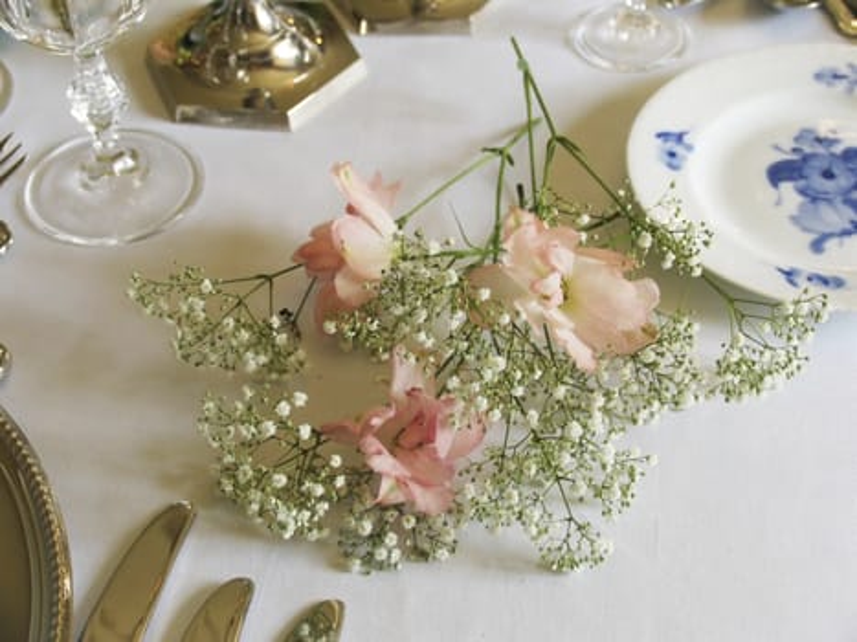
Report the depth value at the green flower stem @ (555, 132).
Roughly 74.1 cm.
What depth would a depth sensor at the camera report for the glass stem @ (100, 118)?
73.4 cm or so.
Work out how far the pink rose @ (571, 290) is from the camera's viewpoint.
That's 61.1 cm.
What's the spatial distance between the green flower stem @ (555, 132) and the glass foot base @ (111, 193)?
It comes to 19.6 cm.
